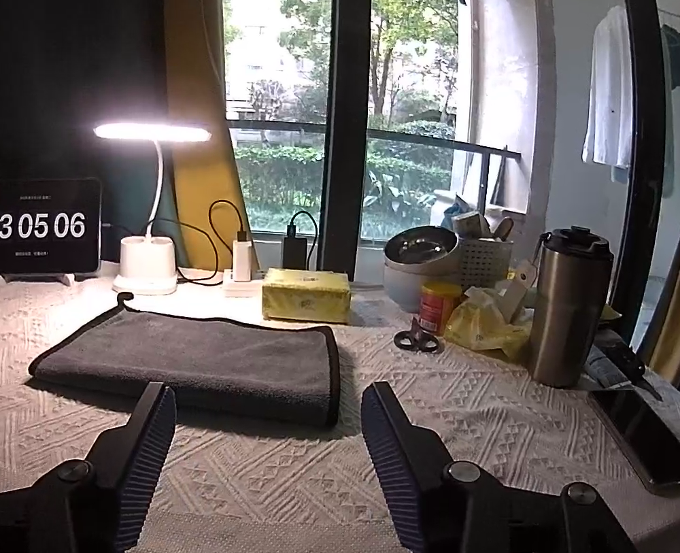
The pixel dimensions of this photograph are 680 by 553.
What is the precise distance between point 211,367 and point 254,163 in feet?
6.683

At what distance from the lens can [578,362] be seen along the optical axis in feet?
1.374

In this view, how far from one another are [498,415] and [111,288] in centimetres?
58.3

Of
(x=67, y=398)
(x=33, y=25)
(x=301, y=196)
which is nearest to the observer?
(x=67, y=398)

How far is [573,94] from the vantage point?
2092 mm

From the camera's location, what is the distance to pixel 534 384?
1.433ft

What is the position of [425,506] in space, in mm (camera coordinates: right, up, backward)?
(19, -45, -73)

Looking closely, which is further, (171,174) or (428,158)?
(428,158)

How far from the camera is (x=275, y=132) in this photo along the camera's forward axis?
2196 millimetres

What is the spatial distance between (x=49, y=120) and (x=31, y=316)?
0.387 metres

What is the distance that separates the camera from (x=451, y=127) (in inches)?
102.53

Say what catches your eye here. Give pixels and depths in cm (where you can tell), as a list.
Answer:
- phone [643, 436]
- steel tumbler [569, 303]: 40.7 cm

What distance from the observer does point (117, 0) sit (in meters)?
0.519

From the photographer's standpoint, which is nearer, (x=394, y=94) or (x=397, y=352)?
(x=397, y=352)

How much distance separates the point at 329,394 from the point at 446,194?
8.075 ft

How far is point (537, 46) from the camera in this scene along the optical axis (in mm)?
2043

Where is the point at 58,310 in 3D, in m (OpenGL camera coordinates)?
(-0.388, -0.048, -0.485)

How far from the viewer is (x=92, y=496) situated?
0.063 meters
